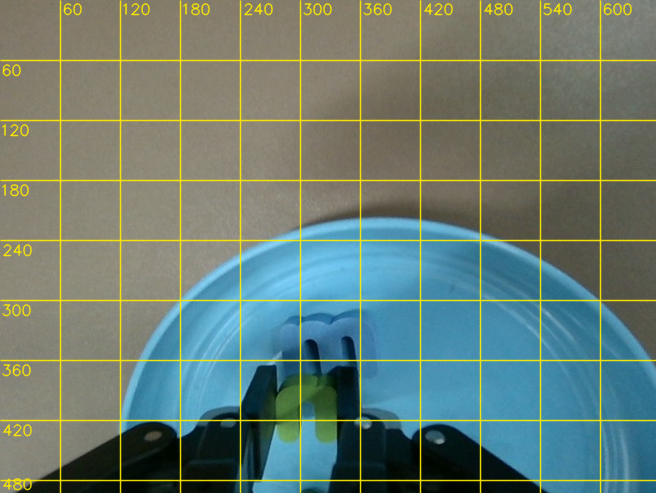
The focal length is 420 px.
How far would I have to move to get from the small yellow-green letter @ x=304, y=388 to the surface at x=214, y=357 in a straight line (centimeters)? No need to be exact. 4
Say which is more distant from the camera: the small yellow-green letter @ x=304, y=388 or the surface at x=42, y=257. surface at x=42, y=257
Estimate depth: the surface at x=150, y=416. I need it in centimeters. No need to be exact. 17
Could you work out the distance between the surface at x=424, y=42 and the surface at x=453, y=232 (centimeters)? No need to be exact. 7
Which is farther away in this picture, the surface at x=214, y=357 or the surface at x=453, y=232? surface at x=214, y=357
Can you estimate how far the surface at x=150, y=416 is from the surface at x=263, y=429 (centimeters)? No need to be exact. 6
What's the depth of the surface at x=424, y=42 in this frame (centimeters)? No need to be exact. 15
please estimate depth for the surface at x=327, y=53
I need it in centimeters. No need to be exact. 15
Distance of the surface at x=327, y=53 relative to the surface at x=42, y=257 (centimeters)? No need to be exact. 15
